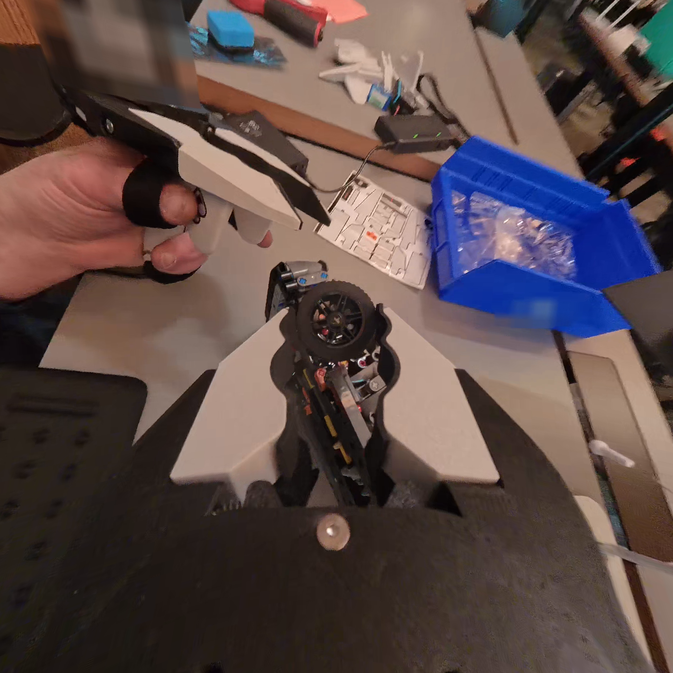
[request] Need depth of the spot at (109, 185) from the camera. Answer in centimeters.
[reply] Its depth is about 15.7 cm.
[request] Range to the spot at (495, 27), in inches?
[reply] Close to 32.4 in.
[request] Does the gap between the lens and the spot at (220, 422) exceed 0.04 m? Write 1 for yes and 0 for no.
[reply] 1
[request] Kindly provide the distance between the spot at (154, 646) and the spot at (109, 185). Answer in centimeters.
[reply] Approximately 20.1 cm.
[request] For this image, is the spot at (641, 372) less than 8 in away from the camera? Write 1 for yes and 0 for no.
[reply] 0
